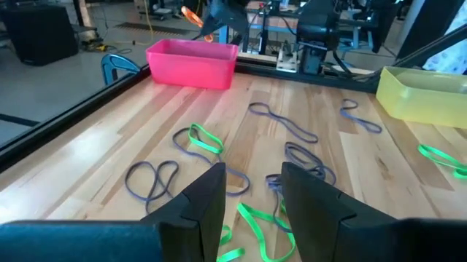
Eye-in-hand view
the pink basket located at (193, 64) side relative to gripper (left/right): left
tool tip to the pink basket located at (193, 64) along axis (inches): 15
